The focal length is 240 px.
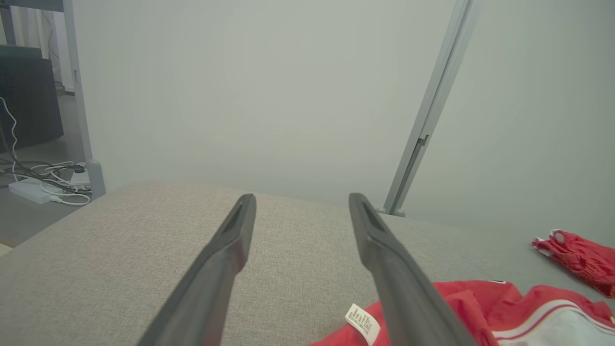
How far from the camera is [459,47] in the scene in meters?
0.605

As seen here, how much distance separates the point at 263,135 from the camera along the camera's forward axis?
0.692 metres

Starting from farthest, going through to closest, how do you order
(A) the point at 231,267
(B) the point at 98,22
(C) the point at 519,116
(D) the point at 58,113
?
1. (D) the point at 58,113
2. (C) the point at 519,116
3. (B) the point at 98,22
4. (A) the point at 231,267

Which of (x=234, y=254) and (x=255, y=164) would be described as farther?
(x=255, y=164)

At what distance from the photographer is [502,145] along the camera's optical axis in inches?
27.98

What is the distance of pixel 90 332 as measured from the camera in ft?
0.596

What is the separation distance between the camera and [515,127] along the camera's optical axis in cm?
68.6

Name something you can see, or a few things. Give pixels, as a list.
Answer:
- garment (481, 302)

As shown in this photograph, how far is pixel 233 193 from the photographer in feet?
1.490

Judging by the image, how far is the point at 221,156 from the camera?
716 millimetres

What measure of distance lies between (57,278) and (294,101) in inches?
22.92

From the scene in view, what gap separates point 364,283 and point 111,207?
0.381 meters

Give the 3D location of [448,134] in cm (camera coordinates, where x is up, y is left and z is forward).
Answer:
(14.8, -42.2, 70.4)

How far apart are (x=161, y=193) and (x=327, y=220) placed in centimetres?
29.6

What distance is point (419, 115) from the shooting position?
675 mm

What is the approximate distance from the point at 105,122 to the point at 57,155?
3.134 feet

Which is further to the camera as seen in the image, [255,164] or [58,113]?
[58,113]

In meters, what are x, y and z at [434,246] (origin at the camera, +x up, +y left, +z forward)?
(-0.104, -0.209, 0.387)
